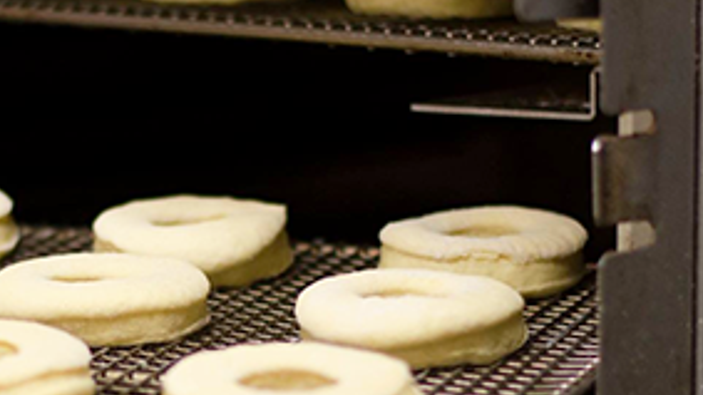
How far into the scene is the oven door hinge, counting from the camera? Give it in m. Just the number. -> 1.09
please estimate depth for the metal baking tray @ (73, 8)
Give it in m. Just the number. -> 1.41
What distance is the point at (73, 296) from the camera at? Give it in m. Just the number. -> 1.22
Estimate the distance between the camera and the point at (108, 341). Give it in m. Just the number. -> 1.22
